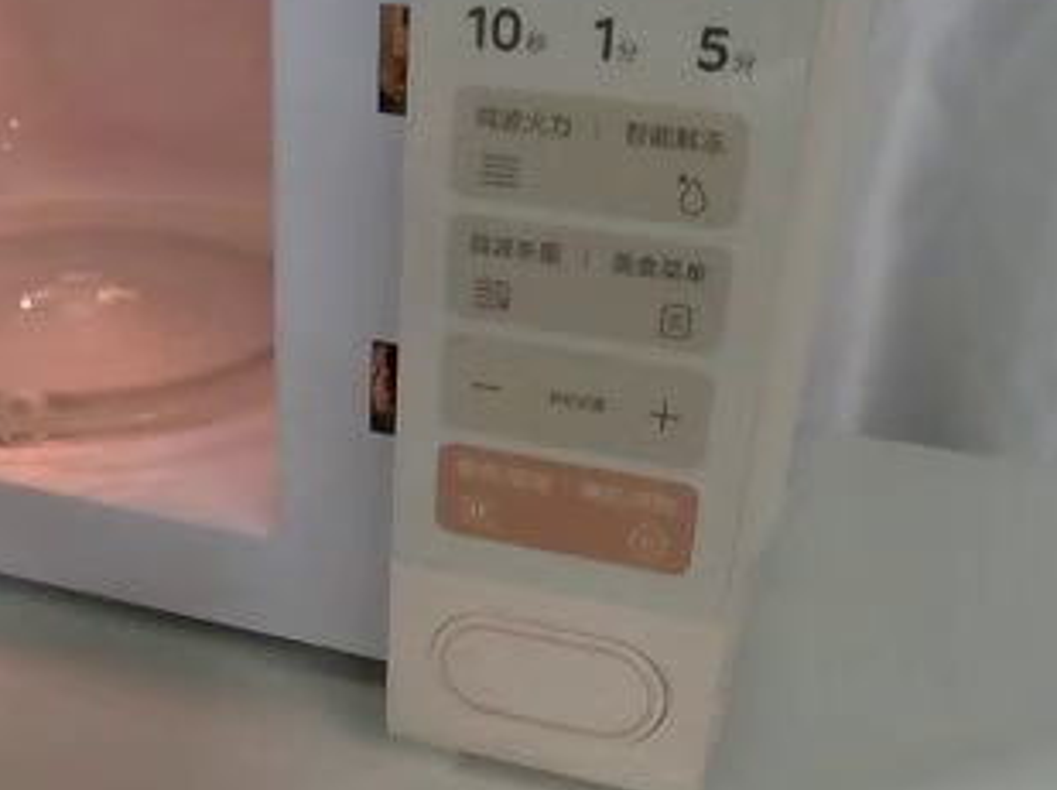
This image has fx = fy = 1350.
Query: What is the true length of the orange key, not its size in pixels?
Result: 2 inches
Query: I need the length of the button.
A. 4 inches
B. 2 inches
C. 8 inches
D. 1 inch
Result: B
Query: Need depth of the orange key from the camera.
A. 3 inches
B. 12 inches
C. 6 inches
Result: B
Query: Camera-to-button range?
A. 7 inches
B. 37 inches
C. 13 inches
D. 22 inches
Result: C
